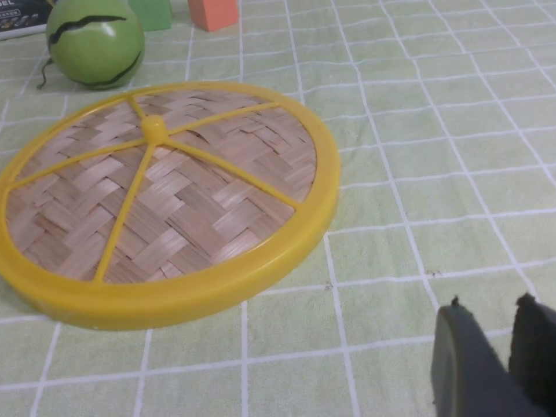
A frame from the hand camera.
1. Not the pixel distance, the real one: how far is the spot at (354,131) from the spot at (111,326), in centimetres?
21.1
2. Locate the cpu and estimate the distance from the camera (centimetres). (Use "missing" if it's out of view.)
missing
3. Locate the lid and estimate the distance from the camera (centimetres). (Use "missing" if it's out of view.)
(159,190), 29.3 centimeters
